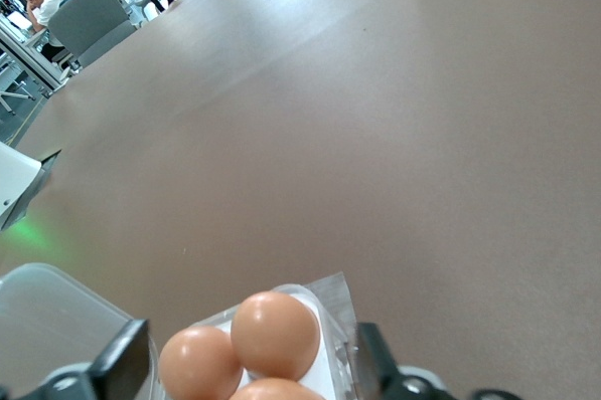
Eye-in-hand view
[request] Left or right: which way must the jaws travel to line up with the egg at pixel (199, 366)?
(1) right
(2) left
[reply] 2
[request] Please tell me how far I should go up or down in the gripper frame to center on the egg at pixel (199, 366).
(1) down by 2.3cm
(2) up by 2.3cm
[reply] 1
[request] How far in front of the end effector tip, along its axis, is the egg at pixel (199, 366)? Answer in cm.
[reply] 1.4cm
